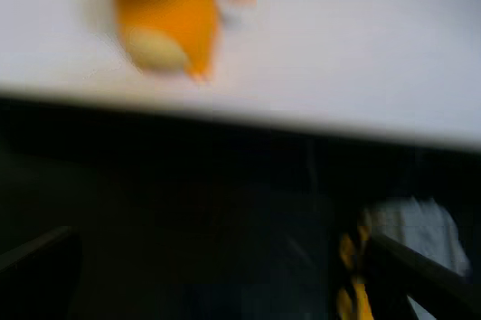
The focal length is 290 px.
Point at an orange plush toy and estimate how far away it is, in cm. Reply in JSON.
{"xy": [169, 23], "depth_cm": 16.5}
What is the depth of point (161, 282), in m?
0.25
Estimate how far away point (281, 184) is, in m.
0.27
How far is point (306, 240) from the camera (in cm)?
25.2
